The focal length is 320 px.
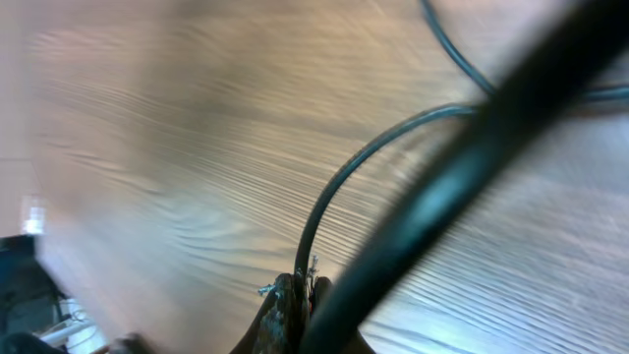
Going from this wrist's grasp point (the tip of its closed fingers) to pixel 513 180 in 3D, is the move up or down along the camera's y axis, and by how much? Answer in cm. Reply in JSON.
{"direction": "up", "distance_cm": 3.2}

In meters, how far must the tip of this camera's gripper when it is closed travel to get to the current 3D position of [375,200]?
0.103

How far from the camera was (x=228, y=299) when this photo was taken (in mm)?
278

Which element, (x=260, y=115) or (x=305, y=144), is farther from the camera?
(x=260, y=115)

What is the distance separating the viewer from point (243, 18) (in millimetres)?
241

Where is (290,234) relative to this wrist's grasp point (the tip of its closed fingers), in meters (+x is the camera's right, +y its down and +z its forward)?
(-0.015, 0.008, 0.134)

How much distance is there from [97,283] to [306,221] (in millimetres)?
408

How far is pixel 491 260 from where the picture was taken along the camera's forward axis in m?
0.155

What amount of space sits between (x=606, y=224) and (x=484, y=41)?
94 millimetres

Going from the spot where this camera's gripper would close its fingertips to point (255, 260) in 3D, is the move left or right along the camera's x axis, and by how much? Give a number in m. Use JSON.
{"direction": "left", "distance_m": 0.045}

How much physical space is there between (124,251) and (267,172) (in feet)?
0.900

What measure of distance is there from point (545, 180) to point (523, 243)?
0.100 feet

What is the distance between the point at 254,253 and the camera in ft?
0.832

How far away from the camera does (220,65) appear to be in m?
0.260

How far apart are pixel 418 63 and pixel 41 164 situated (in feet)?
2.246

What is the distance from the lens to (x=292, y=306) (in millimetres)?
72

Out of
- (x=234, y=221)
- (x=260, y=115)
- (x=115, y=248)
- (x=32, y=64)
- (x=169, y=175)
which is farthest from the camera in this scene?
(x=32, y=64)

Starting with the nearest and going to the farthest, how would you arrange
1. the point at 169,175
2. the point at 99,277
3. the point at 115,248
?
1. the point at 169,175
2. the point at 115,248
3. the point at 99,277

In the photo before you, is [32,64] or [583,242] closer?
[583,242]

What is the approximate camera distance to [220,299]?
28.5 centimetres

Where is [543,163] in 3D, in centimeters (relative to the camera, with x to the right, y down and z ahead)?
(10.2, -0.5, 14.0)

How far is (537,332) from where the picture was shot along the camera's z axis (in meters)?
0.146

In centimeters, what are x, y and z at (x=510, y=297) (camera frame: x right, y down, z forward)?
(9.5, 5.8, 15.1)

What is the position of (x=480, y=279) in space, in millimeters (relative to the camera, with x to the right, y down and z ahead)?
(84, 52, 158)

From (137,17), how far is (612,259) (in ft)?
1.377

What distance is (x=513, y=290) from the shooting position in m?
0.150
